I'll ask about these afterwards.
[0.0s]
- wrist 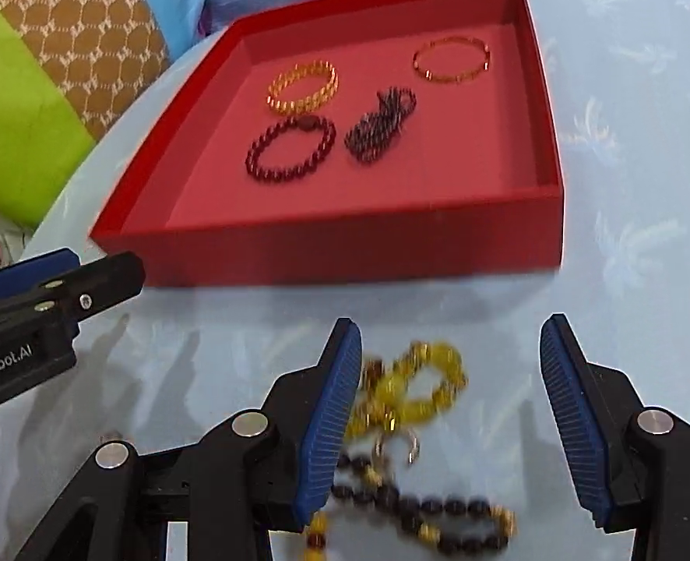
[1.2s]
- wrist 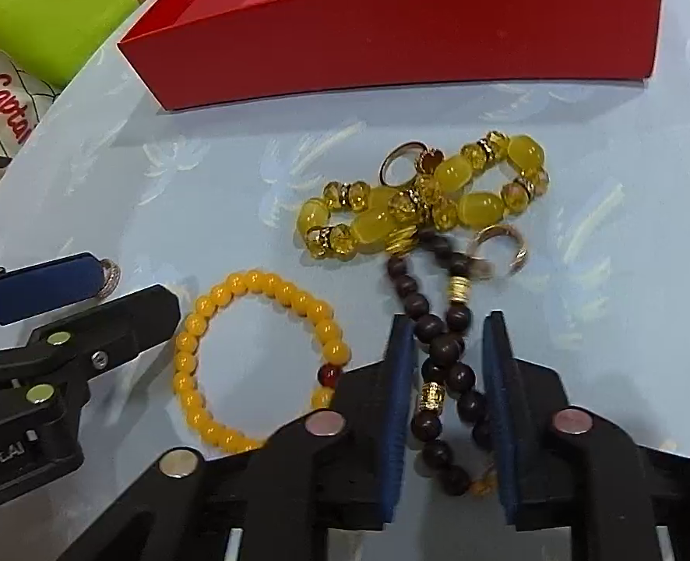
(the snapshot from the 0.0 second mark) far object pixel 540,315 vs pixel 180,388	pixel 180,388
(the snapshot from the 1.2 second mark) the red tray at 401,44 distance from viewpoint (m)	0.16
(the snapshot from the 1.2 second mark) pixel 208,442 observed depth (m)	0.14
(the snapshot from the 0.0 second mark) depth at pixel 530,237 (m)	0.18
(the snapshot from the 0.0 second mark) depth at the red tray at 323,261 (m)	0.21
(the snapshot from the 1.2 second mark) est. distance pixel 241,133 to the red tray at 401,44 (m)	0.08
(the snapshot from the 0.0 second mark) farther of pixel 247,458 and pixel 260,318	pixel 260,318
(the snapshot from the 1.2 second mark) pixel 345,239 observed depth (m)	0.15
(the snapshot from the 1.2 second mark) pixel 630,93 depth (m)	0.14
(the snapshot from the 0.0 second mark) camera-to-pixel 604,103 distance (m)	0.24
